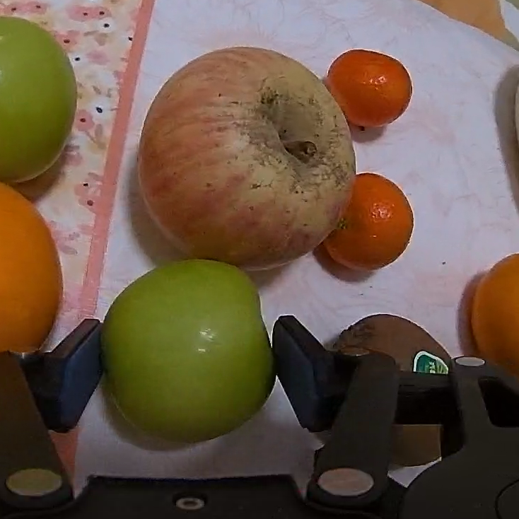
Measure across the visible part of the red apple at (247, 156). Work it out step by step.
True span: about 6.7 cm
Endpoints: (141, 135), (353, 178)
Span in pixels = sqrt((353 - 141)^2 + (178 - 135)^2) = 216 px
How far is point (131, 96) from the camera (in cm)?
20.9
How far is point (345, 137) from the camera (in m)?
0.16
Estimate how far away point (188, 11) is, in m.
0.24
